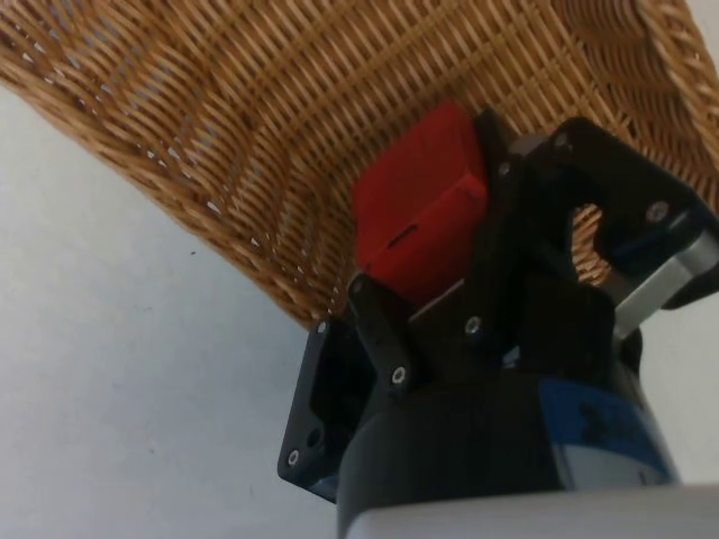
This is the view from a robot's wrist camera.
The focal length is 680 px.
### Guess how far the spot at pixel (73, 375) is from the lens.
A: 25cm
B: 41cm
B

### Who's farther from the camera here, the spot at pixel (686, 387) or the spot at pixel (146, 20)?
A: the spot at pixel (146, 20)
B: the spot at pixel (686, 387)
B

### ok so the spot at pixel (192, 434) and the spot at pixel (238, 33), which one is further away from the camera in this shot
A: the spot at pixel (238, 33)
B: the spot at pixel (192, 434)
B

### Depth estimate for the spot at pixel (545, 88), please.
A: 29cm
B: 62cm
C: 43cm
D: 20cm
A

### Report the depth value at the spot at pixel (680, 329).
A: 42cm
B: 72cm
A

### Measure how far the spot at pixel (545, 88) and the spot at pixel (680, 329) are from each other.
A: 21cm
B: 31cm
A

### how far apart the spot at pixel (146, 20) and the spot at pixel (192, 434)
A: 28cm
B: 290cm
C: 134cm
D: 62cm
A

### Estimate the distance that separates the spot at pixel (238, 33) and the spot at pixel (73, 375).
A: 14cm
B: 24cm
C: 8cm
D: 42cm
B

